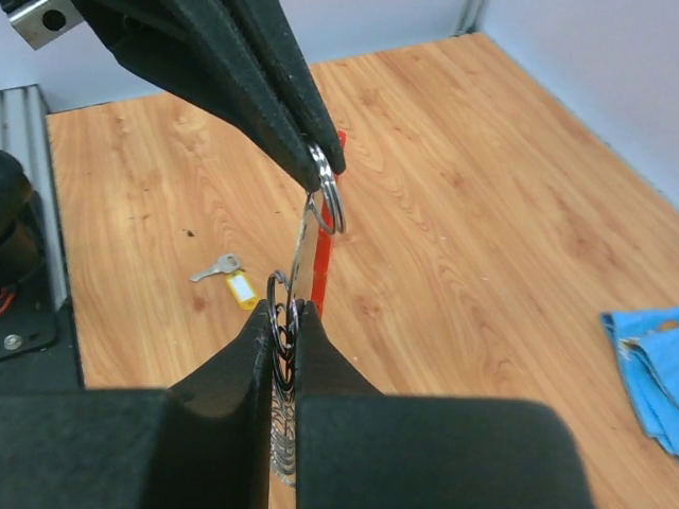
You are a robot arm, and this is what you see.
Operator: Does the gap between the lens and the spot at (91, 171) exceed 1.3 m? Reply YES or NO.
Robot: NO
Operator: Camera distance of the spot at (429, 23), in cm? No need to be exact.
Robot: 81
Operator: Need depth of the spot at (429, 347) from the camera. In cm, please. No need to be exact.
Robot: 45
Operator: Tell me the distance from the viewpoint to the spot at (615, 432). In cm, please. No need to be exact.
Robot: 43
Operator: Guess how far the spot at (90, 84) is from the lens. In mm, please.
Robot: 637
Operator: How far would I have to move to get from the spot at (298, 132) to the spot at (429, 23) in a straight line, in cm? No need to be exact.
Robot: 83
